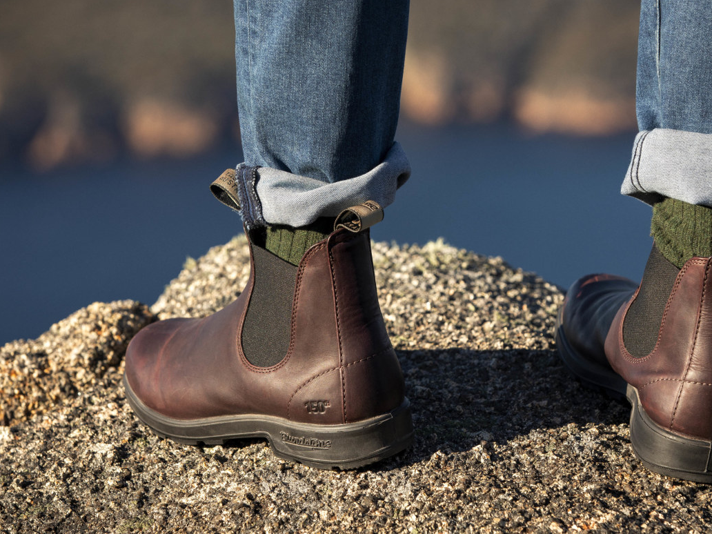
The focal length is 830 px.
<question>30 cm: is the brown leather boot located at (282, 360) farther than that from the camera? Return a boolean.</question>
<answer>true</answer>
<question>100 cm: is the rolled jean cuff located at (710, 172) farther than that from the camera? Return a boolean.</question>
<answer>false</answer>
<question>30 cm: is the green knit sock located at (690, 231) farther than that from the camera? Return a boolean.</question>
<answer>true</answer>
<question>30 cm: is the rubber outsole located at (292, 434) farther than that from the camera? Return a boolean.</question>
<answer>true</answer>
<question>130 cm: is the pair of chelsea boots farther than that from the camera? Return a boolean.</question>
<answer>false</answer>
<question>100 cm: is the point at (706, 321) farther than that from the camera? Return a boolean.</question>
<answer>false</answer>
